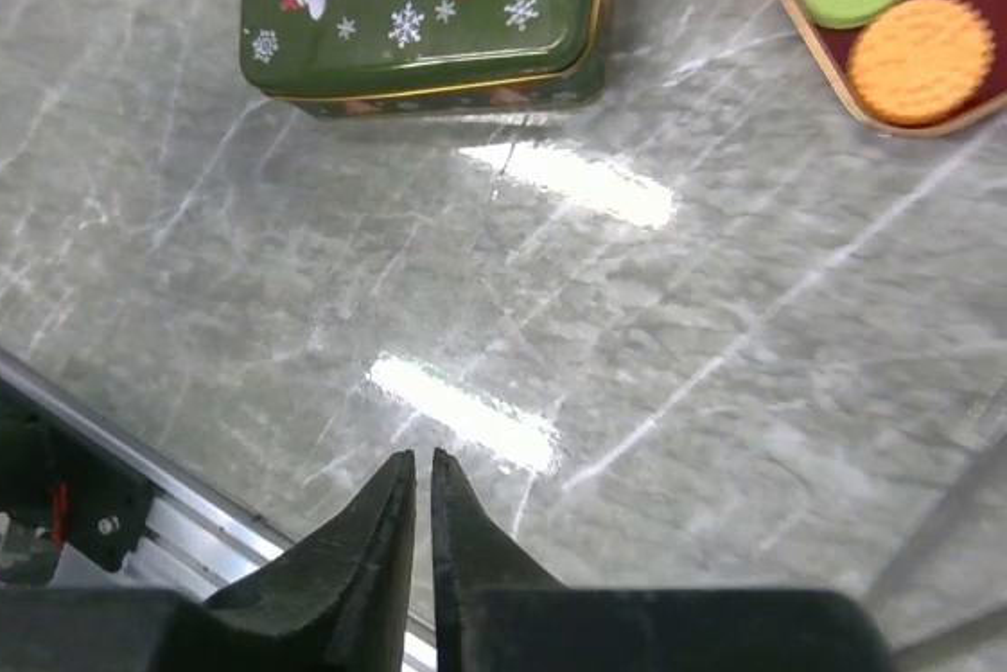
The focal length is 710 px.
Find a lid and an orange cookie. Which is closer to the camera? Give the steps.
Lid: pixel (334, 27), depth: about 32.2 cm
Orange cookie: pixel (921, 60), depth: about 28.0 cm
Depths: 28.0 < 32.2
Closer: orange cookie
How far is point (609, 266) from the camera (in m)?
0.344
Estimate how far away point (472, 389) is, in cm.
37.3
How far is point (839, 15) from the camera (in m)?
0.292
